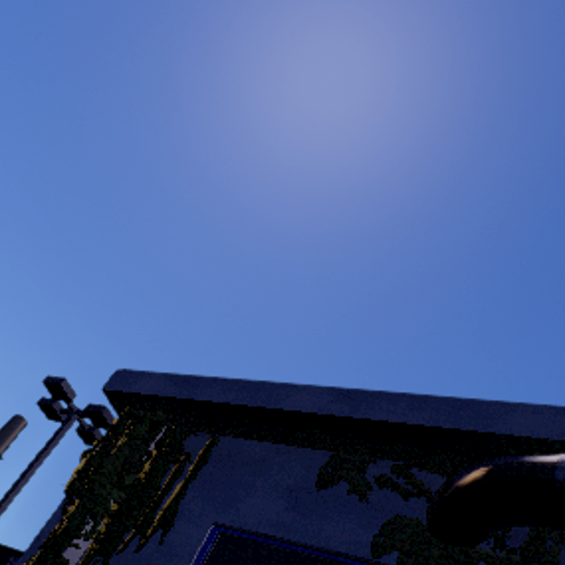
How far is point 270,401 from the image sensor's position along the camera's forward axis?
12.7 m

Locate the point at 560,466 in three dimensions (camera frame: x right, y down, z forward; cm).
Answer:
(377, 262, 906)

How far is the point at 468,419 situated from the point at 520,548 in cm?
219

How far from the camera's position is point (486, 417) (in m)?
11.0

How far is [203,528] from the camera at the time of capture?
11810 millimetres

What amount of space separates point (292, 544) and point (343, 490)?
1452mm

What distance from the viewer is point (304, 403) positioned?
12.4m

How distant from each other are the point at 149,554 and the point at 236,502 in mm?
2014

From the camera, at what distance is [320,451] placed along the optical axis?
12778 mm

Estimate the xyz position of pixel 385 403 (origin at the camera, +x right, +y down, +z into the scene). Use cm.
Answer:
(184, 230, 1185)

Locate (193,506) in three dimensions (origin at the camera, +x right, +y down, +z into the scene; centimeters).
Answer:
(-184, 463, 1235)

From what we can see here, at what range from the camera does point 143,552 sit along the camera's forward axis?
11.7 m

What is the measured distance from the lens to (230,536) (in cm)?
1162

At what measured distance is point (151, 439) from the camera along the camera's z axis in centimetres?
1363

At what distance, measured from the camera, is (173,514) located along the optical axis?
12.2 m
